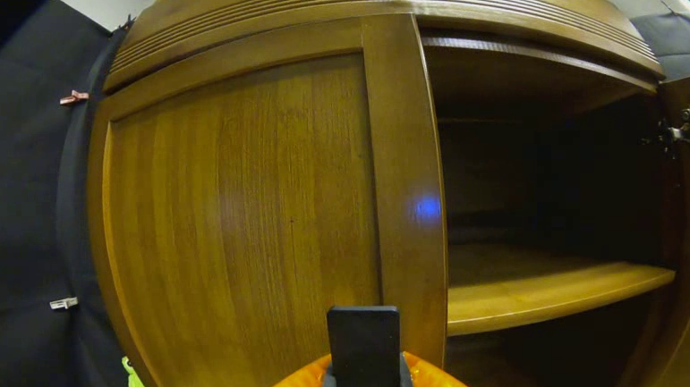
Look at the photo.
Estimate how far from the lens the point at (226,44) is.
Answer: 0.164 meters
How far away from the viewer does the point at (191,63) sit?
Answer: 0.168 meters
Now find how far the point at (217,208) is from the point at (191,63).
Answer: 0.125 meters
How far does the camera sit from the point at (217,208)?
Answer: 0.165 meters
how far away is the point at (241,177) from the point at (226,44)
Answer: 0.112 meters
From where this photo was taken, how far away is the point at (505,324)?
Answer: 0.152 meters
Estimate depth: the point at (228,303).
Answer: 0.163 meters
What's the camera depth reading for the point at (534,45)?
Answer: 0.163 meters
